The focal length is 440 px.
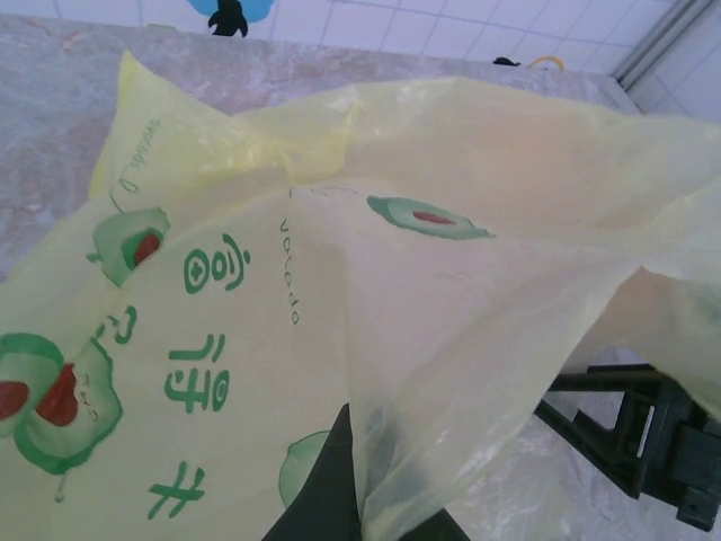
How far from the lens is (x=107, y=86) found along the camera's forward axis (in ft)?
1.212

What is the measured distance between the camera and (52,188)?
1.010 ft

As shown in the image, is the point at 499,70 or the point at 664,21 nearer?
the point at 499,70

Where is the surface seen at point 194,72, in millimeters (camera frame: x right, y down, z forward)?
(-154, -186, 408)

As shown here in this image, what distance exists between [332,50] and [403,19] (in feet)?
0.336

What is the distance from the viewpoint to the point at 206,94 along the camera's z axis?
0.400 m

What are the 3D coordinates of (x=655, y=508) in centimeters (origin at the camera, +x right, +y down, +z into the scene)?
(22.2, 17.7, 32.8)

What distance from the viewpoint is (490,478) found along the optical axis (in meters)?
0.301

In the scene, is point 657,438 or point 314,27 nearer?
point 657,438

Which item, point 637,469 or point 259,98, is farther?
point 259,98

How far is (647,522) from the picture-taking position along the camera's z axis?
32.0 cm

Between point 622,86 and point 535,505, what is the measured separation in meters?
0.689

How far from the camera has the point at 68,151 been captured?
326mm

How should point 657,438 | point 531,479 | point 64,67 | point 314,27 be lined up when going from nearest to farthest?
point 657,438
point 531,479
point 64,67
point 314,27

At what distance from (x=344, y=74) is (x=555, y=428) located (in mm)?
397

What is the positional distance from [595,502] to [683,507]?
121 millimetres

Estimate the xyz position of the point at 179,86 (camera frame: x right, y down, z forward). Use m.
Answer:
(-0.161, -0.167, 0.393)

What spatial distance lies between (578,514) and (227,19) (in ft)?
1.787

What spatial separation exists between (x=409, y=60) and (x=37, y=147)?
39.7 centimetres

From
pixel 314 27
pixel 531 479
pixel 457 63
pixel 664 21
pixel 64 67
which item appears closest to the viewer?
pixel 531 479

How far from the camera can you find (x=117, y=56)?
0.389 meters

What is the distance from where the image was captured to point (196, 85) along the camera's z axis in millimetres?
401

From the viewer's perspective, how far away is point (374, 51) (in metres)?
0.517
